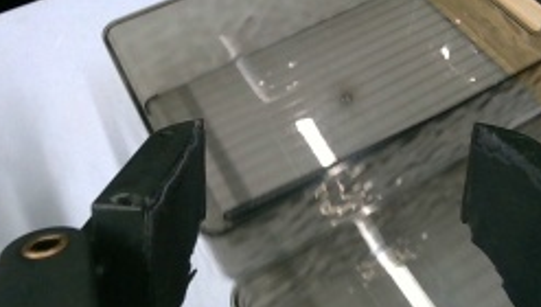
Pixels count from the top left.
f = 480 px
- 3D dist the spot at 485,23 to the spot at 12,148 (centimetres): 35.6
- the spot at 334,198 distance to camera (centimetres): 24.0
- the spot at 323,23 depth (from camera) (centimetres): 37.3
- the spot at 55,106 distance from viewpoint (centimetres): 35.4
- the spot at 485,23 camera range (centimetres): 34.9
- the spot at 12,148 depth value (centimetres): 33.9
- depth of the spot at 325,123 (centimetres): 32.6
